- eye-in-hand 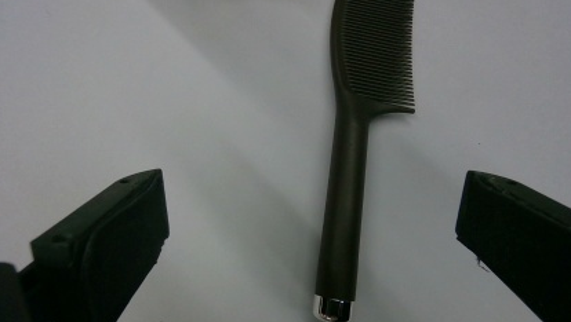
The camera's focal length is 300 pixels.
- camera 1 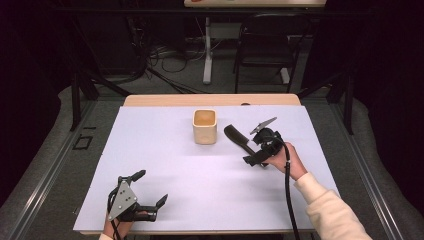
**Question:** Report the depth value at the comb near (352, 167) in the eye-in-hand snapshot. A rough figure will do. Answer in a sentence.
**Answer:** The photo places the comb near (352, 167) in the eye-in-hand snapshot at a depth of 15 cm.

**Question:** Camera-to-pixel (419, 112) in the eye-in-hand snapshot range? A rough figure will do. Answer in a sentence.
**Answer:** In camera coordinates, pixel (419, 112) in the eye-in-hand snapshot has a depth of 18 cm.

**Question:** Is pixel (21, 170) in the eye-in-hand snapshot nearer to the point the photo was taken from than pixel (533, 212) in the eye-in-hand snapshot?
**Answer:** no

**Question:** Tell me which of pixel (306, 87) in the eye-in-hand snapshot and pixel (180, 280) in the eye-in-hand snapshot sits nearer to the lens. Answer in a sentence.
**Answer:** Comparing how far pixel (306, 87) in the eye-in-hand snapshot and pixel (180, 280) in the eye-in-hand snapshot are from the camera, the nearer is pixel (180, 280) in the eye-in-hand snapshot.

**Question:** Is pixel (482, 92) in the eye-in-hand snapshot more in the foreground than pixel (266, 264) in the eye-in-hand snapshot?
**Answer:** no

